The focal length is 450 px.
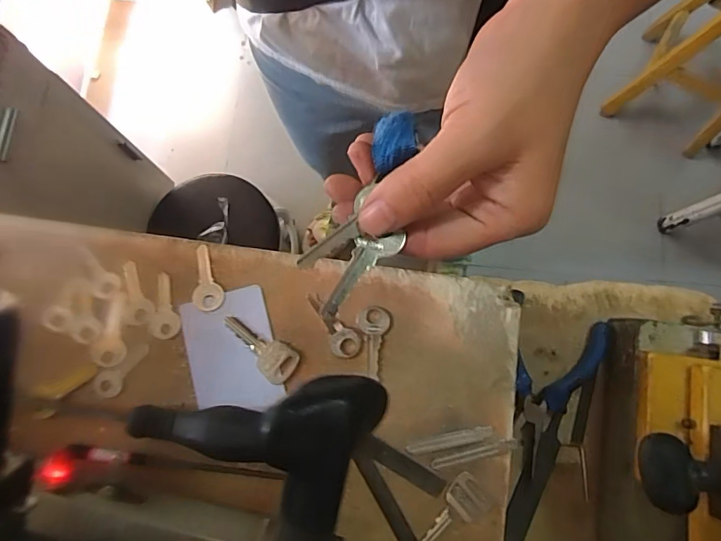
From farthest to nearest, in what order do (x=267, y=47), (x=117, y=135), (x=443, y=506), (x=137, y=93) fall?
1. (x=137, y=93)
2. (x=117, y=135)
3. (x=267, y=47)
4. (x=443, y=506)

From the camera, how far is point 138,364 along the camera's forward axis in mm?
281

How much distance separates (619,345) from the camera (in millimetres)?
401

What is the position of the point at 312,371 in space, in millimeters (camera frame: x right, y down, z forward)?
(-30, 62, 284)

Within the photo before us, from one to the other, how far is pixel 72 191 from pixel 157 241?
1.741 ft

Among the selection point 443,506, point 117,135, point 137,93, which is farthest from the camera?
point 137,93

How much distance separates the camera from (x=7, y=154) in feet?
1.883

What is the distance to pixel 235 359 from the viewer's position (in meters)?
0.283

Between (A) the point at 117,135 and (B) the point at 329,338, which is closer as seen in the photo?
(B) the point at 329,338

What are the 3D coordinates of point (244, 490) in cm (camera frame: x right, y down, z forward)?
(-6.8, 12.7, 26.7)

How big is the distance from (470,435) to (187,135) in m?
1.217

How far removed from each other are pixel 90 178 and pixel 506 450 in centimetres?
76.6

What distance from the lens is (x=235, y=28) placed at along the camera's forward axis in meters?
1.270

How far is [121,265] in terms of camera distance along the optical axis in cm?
29.4

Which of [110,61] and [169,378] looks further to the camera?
[110,61]

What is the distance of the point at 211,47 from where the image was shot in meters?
1.298

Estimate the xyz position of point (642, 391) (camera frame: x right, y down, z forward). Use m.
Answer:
(0.216, 0.093, 0.359)

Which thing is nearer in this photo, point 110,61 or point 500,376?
point 500,376

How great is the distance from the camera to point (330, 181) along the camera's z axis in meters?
0.188

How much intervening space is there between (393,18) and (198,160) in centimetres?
103.7

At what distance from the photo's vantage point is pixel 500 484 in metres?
0.274

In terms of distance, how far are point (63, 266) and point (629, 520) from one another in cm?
45.0

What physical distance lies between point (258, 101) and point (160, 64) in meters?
0.319
